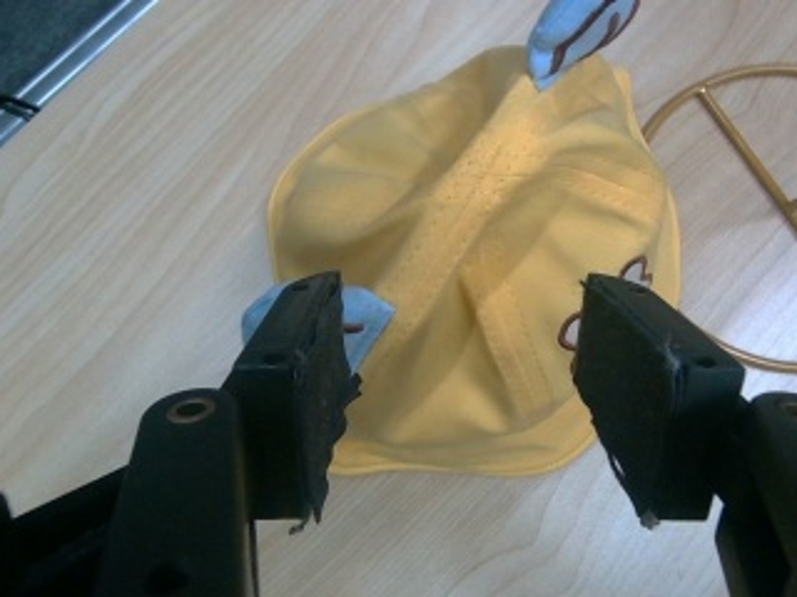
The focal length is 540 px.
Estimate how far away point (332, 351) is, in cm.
9.6
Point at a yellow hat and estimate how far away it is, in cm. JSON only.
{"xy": [474, 192], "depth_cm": 14.3}
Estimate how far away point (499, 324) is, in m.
0.172
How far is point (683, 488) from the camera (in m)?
0.078
